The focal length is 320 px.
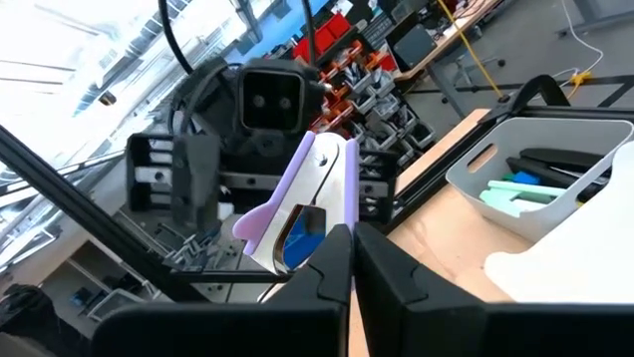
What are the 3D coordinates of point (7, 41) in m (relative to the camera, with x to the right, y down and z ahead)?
(-2.718, -1.204, 2.821)

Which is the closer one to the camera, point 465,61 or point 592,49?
point 592,49

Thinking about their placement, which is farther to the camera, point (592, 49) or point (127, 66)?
point (127, 66)

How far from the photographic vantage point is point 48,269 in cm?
394.7

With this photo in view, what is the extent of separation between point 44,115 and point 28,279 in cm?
206.6

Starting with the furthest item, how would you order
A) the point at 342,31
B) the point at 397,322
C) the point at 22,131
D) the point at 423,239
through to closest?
the point at 22,131 > the point at 342,31 > the point at 423,239 > the point at 397,322

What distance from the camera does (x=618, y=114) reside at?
43.2 cm

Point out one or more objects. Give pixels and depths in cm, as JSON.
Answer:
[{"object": "stapler", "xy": [556, 163], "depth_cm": 41.3}, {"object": "purple staple remover", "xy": [308, 198], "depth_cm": 11.3}]

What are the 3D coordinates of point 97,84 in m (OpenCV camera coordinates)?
(-2.448, -1.049, 3.557)

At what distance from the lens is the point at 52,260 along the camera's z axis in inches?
155.82

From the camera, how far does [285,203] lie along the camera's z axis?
0.114 m

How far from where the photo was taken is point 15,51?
292.5 cm

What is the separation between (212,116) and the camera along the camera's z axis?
28.0 cm

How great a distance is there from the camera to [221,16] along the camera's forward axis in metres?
3.954

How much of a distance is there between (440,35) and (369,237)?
245.5cm

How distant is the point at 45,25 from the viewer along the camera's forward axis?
9.846 feet

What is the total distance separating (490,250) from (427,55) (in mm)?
1945

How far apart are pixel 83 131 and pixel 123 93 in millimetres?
636
